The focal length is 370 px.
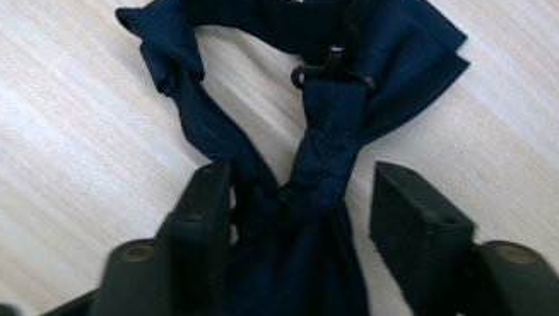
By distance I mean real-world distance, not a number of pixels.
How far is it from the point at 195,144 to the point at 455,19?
0.302 ft

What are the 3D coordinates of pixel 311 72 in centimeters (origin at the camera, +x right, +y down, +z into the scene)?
(0.8, -2.1, 9.2)

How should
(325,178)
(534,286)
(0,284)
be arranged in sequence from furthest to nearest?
(0,284), (325,178), (534,286)

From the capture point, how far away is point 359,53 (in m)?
0.096

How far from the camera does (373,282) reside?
0.122 m

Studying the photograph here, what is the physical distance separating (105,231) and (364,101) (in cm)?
9.0

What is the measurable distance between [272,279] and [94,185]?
6.6 centimetres

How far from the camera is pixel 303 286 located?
3.72 inches

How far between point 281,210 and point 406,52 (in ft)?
0.172

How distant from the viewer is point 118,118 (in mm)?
117

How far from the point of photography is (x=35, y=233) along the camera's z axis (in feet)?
0.382

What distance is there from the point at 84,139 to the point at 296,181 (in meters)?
0.072

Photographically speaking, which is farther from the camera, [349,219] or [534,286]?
[349,219]

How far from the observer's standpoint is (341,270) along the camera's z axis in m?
0.097

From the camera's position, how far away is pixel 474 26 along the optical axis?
4.82 inches

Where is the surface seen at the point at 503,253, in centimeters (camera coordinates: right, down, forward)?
(4.0, 1.7, 6.7)

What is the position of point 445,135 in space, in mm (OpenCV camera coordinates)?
(54, -7, 123)

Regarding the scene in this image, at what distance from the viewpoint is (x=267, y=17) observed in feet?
0.311

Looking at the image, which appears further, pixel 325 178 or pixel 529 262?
pixel 325 178

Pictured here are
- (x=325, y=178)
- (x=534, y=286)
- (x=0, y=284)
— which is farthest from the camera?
(x=0, y=284)

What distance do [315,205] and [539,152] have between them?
8.5 centimetres

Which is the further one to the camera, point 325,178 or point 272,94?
point 272,94

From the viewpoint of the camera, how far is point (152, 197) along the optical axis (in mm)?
118
